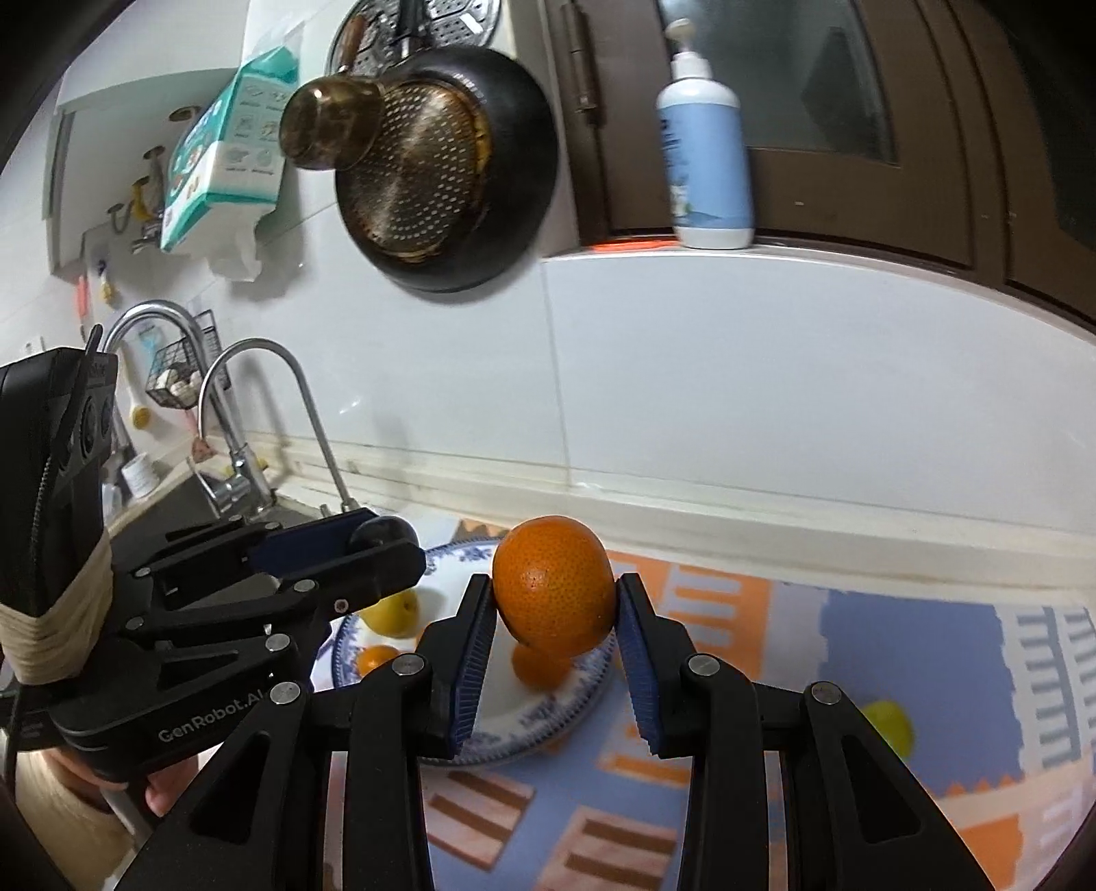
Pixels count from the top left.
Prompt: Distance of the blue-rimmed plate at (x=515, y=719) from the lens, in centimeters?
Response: Its depth is about 23.2 centimeters.

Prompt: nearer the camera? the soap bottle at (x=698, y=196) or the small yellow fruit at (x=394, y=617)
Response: the soap bottle

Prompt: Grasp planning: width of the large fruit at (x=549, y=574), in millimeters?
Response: It measures about 32 millimeters.

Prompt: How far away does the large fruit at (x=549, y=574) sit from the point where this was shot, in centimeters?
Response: Estimated at 10.2 centimeters.

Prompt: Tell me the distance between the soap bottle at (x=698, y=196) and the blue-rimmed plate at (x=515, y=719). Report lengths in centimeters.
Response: 36.5 centimeters

